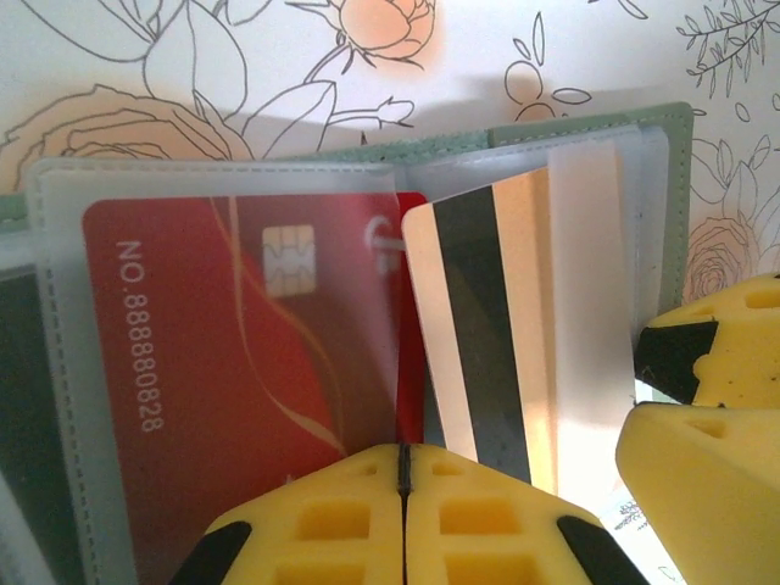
### Could you tell me the side and height adjustment to line the gripper up with the red card seen at (219, 366)?
[A] left by 28mm, down by 31mm
[B] left by 28mm, up by 31mm
[C] right by 28mm, up by 31mm
[D] right by 28mm, down by 31mm
[B]

